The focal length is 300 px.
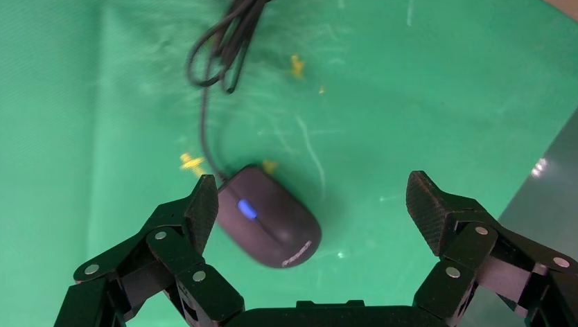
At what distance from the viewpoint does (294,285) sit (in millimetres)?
293

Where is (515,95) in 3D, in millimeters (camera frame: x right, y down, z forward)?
(208, -63, 274)

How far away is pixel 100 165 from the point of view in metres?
0.18

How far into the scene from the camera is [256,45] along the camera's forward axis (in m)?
0.18

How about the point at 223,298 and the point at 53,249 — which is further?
the point at 53,249

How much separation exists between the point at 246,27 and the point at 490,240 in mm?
152

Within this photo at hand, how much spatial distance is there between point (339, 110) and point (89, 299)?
0.603ft

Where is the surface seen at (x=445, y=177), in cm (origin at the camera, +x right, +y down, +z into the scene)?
(15.4, 1.4, 29.6)

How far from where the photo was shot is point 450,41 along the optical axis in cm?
22.3

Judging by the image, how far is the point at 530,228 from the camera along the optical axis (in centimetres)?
40.8

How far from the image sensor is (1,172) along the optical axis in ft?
0.55

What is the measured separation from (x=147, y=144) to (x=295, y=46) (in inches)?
4.29

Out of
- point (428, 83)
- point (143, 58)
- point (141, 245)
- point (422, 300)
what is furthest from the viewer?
point (428, 83)

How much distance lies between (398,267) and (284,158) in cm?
21.2

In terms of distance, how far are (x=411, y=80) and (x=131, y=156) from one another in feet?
0.67

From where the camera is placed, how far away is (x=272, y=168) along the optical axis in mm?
223

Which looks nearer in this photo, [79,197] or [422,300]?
[422,300]

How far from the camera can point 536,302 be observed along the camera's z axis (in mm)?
86

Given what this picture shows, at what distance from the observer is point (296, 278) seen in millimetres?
289

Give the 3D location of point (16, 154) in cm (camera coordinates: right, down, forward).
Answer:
(-14.8, -0.5, 16.5)

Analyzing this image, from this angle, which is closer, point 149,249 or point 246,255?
point 149,249

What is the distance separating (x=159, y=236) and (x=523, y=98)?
33.1 cm

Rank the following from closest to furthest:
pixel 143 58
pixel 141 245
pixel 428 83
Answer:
pixel 141 245 → pixel 143 58 → pixel 428 83
